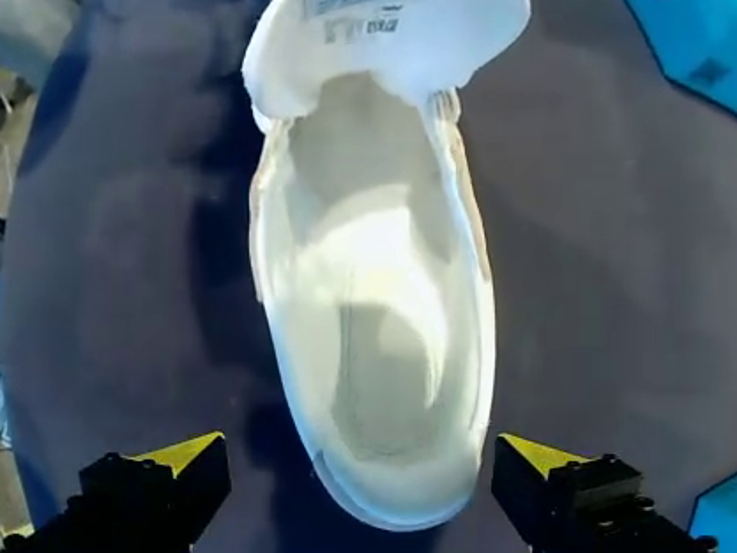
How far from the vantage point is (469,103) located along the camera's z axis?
23.5 centimetres

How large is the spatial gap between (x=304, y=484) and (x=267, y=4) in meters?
0.369

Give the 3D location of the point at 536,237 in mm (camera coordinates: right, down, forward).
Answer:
(108, -27, 223)

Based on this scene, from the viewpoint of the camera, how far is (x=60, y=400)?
204 mm

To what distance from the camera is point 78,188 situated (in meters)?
0.226

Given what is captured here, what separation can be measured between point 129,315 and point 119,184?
0.099 m

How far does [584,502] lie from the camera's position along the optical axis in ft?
0.195

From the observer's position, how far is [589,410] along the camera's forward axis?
0.683 feet

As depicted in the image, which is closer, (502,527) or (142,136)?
(502,527)

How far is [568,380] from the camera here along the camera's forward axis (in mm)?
211

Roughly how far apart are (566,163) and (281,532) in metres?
0.320

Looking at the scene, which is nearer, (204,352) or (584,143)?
(204,352)

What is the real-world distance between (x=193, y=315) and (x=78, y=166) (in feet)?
0.573

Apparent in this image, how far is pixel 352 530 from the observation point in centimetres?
19.8

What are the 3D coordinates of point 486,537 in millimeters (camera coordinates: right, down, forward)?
(82, 175, 197)

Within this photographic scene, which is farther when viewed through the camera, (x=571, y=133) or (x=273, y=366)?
(x=571, y=133)

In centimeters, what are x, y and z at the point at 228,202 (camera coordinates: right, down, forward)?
(-8.9, -4.9, 22.3)

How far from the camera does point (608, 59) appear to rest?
247 mm

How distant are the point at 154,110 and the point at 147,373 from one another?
0.197 meters

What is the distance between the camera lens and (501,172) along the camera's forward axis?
0.228m

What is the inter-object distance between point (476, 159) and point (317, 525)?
0.259 m
